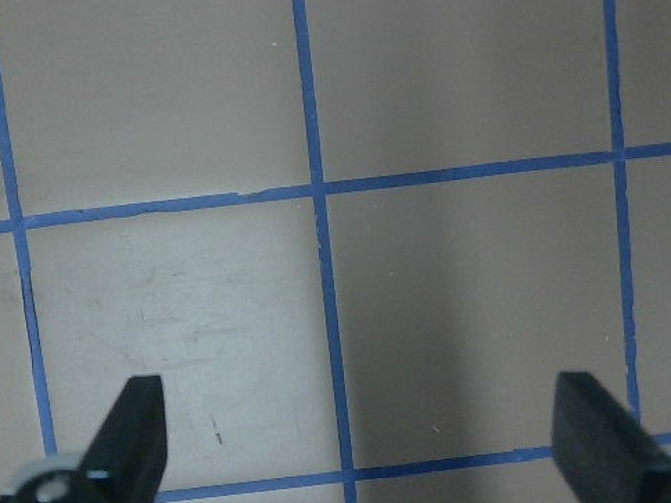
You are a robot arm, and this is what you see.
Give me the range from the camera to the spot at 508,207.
Depth: 51.5 cm.
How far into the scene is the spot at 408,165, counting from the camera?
Somewhere near 50.6 cm.
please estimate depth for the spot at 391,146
That's 50.4 cm.
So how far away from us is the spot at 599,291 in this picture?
52.4 cm, roughly.
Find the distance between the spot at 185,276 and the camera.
50.1 cm.
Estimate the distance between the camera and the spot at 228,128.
That's 49.5 cm.
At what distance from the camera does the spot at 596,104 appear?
It's 51.5 cm away.
